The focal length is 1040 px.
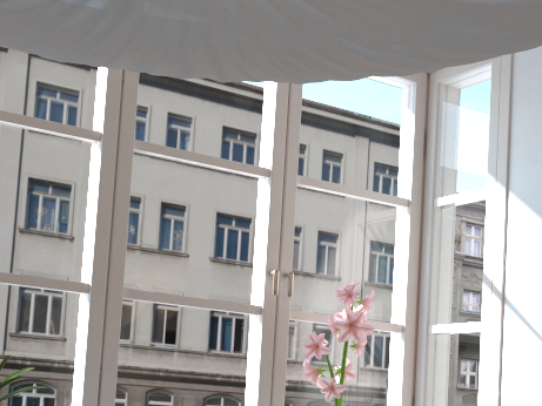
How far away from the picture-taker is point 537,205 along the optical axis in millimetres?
3834

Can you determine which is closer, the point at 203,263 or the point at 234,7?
the point at 234,7

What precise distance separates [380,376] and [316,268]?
646 cm

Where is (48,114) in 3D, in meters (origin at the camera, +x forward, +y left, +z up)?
(54.47, 11.33, 4.44)

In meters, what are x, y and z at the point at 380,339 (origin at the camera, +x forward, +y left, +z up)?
(52.74, -5.60, -7.00)

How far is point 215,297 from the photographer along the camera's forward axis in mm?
53266

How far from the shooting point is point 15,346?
52.2m

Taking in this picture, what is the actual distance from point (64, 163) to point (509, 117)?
5148 centimetres

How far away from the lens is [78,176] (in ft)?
178

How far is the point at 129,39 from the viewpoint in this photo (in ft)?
4.78

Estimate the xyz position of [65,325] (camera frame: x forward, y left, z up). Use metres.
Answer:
(52.65, 10.41, -6.23)

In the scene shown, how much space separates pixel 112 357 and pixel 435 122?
174 centimetres

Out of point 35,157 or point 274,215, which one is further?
point 35,157

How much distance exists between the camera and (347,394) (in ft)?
171

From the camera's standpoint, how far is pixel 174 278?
53.4 metres

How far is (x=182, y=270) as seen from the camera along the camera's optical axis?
53540 millimetres

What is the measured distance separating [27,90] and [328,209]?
16496mm

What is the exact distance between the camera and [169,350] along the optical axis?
52594 millimetres

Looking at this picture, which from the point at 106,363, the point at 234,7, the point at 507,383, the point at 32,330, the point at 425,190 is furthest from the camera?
the point at 32,330

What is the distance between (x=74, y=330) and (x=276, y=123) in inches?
1970

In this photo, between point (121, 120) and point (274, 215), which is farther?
point (274, 215)

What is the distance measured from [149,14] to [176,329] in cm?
5212

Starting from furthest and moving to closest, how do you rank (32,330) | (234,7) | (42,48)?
(32,330), (42,48), (234,7)
